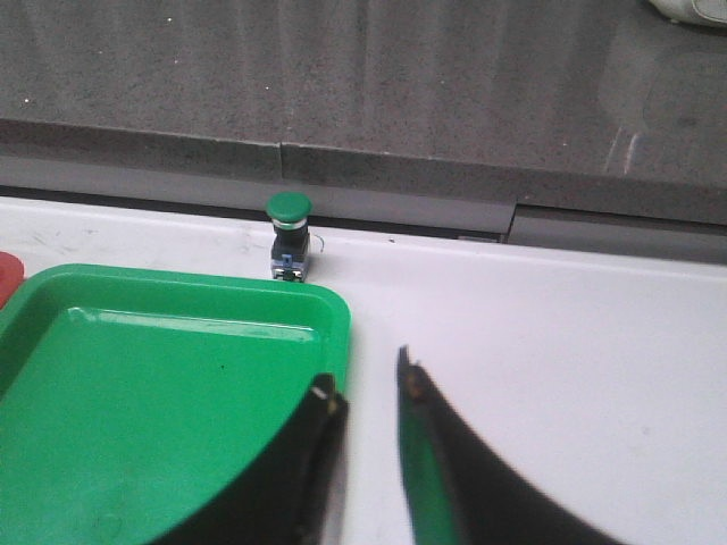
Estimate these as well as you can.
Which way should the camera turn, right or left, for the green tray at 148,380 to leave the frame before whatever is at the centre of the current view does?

right

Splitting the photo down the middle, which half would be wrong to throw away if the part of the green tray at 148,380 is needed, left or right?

left

